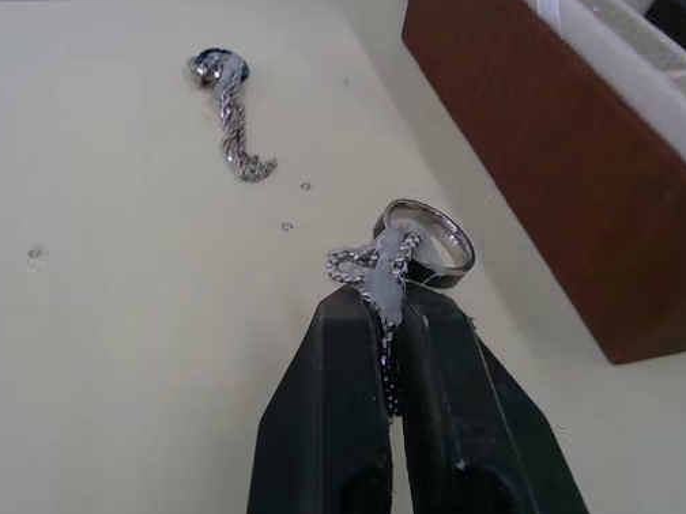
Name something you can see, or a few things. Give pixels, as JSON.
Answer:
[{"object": "silver ring", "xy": [430, 242]}, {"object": "chain", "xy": [374, 265]}]

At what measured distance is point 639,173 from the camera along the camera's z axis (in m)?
0.124

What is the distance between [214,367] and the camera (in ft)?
0.420

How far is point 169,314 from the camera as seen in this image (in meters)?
0.137

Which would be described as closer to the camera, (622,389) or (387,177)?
(622,389)

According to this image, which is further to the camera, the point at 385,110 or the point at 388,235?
the point at 385,110

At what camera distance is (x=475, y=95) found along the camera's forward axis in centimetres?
18.9

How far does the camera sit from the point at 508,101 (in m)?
0.171

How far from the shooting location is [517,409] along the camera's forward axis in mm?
67

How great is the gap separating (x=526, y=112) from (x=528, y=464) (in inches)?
4.96

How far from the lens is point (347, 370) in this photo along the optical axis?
6.8 centimetres

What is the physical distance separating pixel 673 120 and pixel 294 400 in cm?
10.3

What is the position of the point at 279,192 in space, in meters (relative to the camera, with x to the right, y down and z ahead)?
(-0.020, -0.021, 0.173)

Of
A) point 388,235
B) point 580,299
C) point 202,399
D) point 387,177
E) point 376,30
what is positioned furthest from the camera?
point 376,30

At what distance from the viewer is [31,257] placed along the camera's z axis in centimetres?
14.4

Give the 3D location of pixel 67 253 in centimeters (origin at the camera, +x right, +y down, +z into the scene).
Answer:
(-7.6, -0.1, 14.7)

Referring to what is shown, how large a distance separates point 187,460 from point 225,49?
162mm
